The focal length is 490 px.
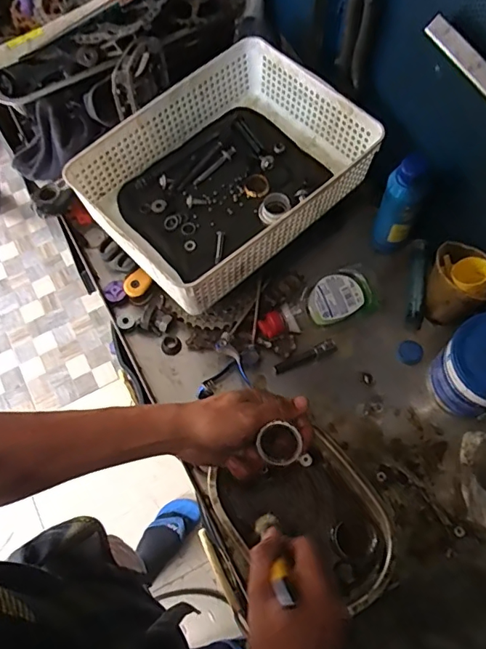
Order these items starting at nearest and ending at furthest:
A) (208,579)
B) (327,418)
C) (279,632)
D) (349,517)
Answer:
(279,632) → (349,517) → (327,418) → (208,579)

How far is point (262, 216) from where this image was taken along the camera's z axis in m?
0.650

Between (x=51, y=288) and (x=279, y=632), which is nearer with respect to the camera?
(x=279, y=632)

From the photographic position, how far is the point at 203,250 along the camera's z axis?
2.092ft

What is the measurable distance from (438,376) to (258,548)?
0.970 feet

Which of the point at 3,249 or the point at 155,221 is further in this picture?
the point at 3,249

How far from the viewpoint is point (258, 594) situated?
41.0 centimetres

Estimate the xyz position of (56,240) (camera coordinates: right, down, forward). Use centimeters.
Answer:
(-66.0, -29.5, 173.4)

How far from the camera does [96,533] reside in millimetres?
580

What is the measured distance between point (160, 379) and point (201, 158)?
1.023 feet

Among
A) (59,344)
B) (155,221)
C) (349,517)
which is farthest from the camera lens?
(59,344)

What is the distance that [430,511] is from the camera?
54.6 cm

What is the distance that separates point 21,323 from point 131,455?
4.286ft

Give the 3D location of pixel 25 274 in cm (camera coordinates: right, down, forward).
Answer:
(-73.7, -16.8, 165.4)

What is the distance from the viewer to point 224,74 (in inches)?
26.95

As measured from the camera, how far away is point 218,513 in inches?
20.37

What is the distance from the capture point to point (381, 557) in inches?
19.91

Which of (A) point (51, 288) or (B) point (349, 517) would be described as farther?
(A) point (51, 288)

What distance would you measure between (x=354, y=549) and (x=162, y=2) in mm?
766

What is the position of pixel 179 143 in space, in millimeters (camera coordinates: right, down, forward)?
(-91, -256, 710)

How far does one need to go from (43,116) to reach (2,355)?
3.489 ft

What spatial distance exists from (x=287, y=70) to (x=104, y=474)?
1.121 m

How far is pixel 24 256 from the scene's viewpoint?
1686mm
